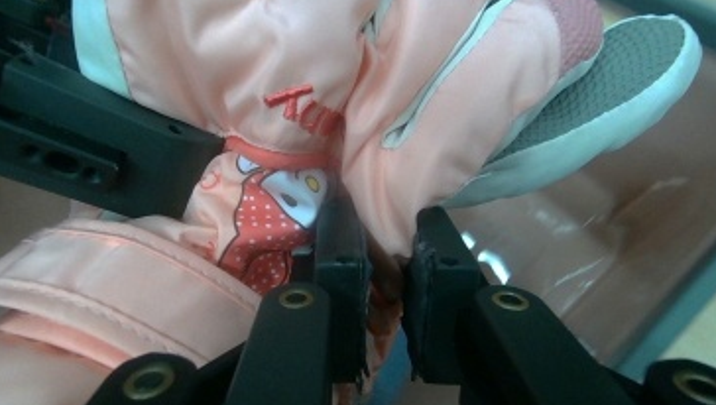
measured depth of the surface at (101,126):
3 inches
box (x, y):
(610,236)
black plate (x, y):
Not in the image
